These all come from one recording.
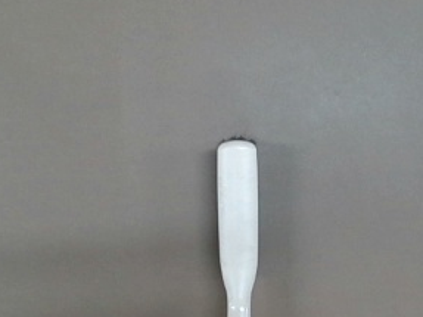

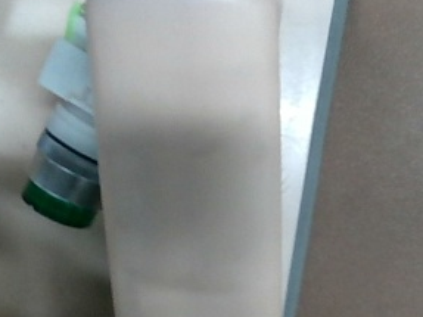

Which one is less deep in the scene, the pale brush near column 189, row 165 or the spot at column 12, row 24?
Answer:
the pale brush near column 189, row 165
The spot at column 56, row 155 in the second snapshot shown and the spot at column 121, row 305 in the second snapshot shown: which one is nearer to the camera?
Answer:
the spot at column 121, row 305 in the second snapshot shown
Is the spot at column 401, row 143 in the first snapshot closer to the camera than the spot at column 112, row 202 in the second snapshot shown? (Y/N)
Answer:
N
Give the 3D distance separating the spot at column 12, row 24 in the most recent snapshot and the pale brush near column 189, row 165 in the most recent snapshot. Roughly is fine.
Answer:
approx. 12 cm
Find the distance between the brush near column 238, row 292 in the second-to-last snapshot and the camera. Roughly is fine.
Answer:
approx. 57 cm
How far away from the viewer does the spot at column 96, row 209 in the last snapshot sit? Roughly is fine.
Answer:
approx. 20 cm
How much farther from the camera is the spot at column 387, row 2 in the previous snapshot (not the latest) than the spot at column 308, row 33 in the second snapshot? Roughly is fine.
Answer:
40 cm
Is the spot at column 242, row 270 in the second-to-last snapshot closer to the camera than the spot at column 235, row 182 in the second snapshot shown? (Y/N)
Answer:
N
